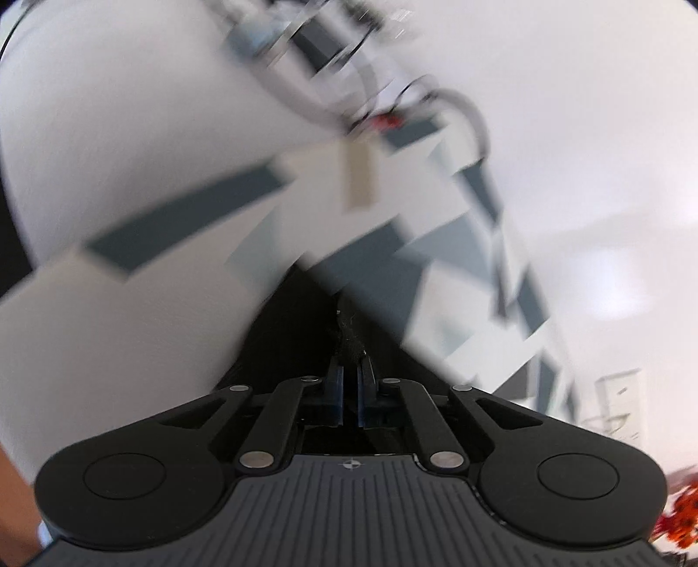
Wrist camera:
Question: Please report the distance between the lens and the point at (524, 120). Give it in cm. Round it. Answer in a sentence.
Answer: The estimated depth of the point at (524, 120) from the camera is 37 cm.

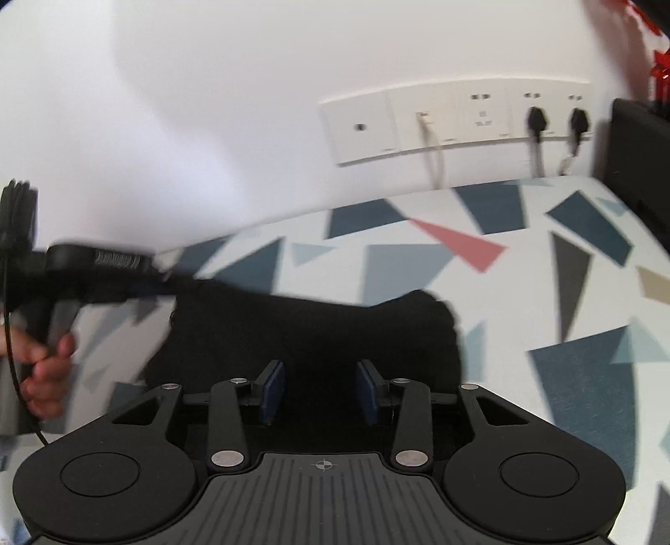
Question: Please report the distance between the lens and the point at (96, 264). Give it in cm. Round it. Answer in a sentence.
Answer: The estimated depth of the point at (96, 264) from the camera is 18 cm.

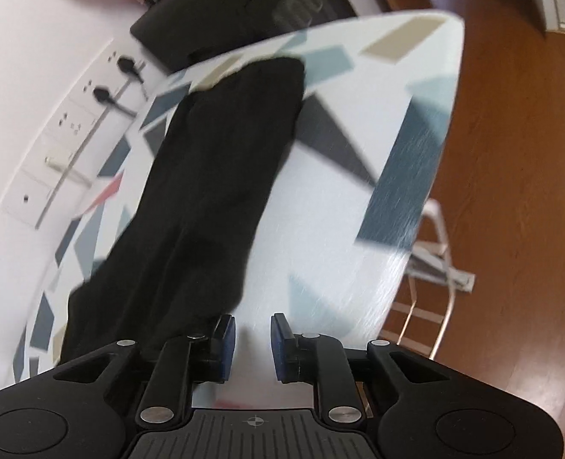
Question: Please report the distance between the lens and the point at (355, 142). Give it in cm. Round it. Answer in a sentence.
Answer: The estimated depth of the point at (355, 142) from the camera is 21 cm.

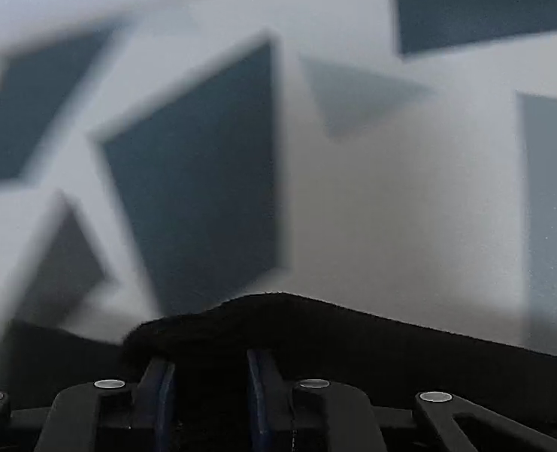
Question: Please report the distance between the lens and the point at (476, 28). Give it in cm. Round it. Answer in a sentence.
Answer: The estimated depth of the point at (476, 28) from the camera is 25 cm.

